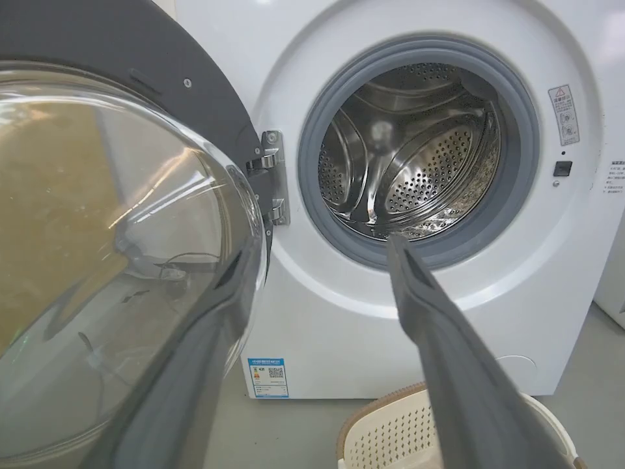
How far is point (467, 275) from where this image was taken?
1.658ft

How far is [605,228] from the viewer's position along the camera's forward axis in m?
0.43

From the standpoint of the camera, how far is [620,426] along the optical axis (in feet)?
1.79

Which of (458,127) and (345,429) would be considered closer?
(345,429)

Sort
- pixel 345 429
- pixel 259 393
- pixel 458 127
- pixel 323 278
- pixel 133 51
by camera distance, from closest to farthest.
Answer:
pixel 133 51 < pixel 345 429 < pixel 323 278 < pixel 259 393 < pixel 458 127

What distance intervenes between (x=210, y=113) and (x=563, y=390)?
83.6 centimetres

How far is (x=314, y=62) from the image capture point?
39.6 cm

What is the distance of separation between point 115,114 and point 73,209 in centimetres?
7.5

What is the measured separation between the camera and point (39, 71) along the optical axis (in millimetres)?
209

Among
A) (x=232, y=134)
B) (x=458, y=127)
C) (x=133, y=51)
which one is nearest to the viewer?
(x=133, y=51)

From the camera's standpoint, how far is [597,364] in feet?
2.21

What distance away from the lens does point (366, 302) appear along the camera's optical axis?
1.780ft

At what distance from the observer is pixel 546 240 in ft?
1.52

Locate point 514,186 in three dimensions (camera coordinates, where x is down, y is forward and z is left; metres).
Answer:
(-0.069, 0.437, -0.291)

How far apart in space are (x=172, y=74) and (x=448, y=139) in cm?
67.3

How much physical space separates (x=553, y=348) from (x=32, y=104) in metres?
0.75

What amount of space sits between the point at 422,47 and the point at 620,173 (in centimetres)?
32.3

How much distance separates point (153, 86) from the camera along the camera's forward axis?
0.27 metres

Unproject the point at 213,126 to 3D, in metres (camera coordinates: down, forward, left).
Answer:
(-0.110, 0.326, 0.102)

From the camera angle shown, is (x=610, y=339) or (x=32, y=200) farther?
(x=610, y=339)

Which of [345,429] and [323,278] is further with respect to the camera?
[323,278]

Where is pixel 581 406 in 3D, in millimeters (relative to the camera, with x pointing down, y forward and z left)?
(348, 592, -540)

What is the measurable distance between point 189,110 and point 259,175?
121 millimetres
